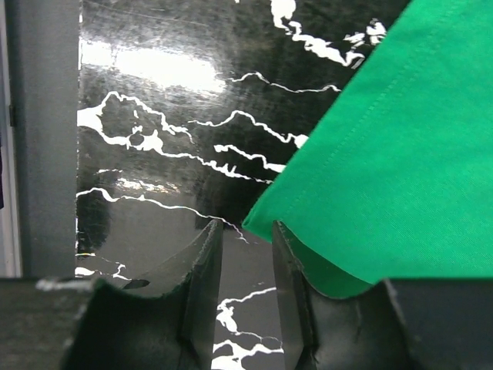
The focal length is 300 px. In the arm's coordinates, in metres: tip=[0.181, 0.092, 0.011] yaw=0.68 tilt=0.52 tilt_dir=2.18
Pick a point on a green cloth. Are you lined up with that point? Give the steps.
Green cloth: pixel (386, 192)
Spot straight below the gripper: (245, 222)
Gap right in the image: about 0.070 m
Gap up in the image: about 0.015 m
Image right, in the arm's axes = (cos(yaw), sin(yaw)) = (cos(0.68), sin(0.68)) = (0.778, 0.629)
Image up, in the arm's axes = (-sin(yaw), cos(yaw)) = (-0.629, 0.778)
Move = gap right * image right + gap up * image up = 0.070 * (0.778, 0.629) + 0.015 * (-0.629, 0.778) = (0.045, 0.056) m
New position = tip + move = (0.181, 0.092) + (0.045, 0.056) = (0.226, 0.148) m
Distance to move = sqrt(0.045^2 + 0.056^2) = 0.072 m
Lined up (within 0.02 m)? 0.072 >= 0.02, so no
